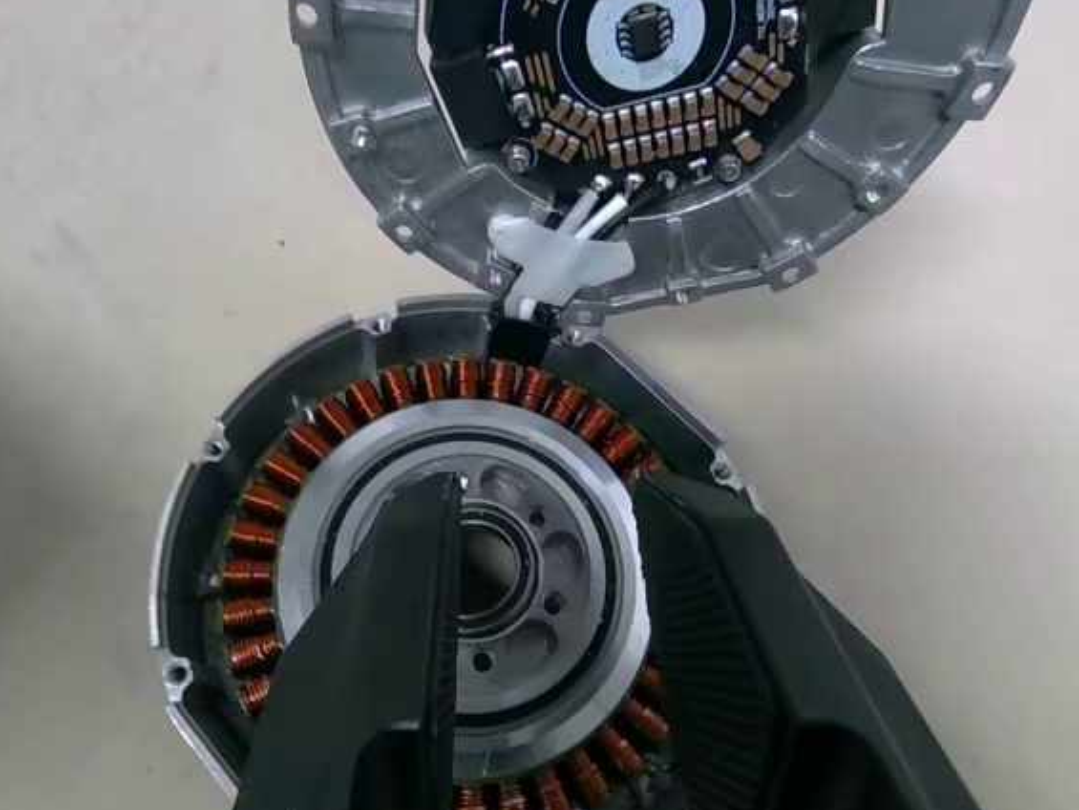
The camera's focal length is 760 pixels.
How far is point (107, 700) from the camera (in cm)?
12.6
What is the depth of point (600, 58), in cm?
10.5
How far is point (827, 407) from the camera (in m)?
0.157
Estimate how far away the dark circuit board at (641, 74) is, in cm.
10.6
